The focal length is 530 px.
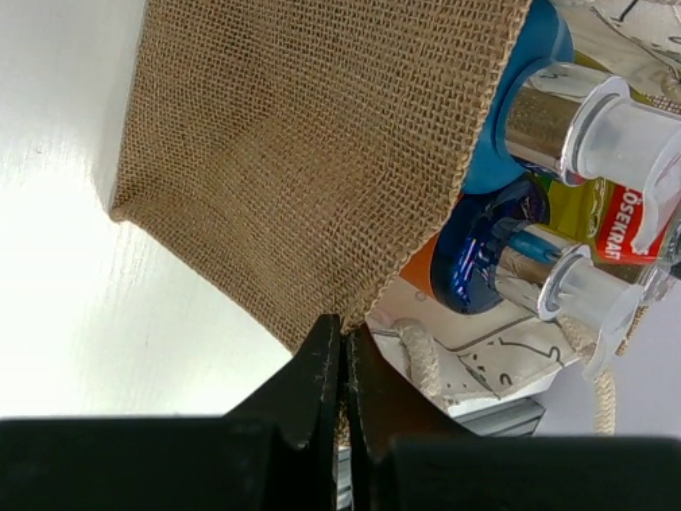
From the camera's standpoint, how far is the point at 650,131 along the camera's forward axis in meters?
0.117

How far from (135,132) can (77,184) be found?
0.114 ft

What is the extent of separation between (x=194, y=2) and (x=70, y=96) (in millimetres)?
65

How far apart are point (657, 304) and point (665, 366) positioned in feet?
0.268

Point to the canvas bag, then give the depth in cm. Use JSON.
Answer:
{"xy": [304, 111], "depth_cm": 14.1}

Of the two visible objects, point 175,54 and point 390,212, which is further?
point 175,54

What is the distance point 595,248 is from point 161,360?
223mm

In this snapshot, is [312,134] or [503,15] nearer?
[503,15]

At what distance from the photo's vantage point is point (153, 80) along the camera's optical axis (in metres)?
0.198

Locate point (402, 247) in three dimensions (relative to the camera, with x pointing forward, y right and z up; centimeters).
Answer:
(11.8, 1.4, 0.2)

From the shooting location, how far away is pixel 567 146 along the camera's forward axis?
0.124m

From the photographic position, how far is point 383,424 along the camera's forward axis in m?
0.075

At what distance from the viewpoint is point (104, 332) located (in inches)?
10.17

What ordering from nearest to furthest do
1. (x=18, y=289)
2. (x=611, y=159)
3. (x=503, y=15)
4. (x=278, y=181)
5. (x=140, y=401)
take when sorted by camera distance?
(x=503, y=15), (x=611, y=159), (x=278, y=181), (x=18, y=289), (x=140, y=401)

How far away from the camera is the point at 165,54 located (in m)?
0.191

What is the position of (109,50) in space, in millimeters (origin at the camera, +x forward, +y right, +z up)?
(204, -90, 80)

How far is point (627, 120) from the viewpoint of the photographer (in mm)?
120

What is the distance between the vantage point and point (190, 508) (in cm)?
3.0
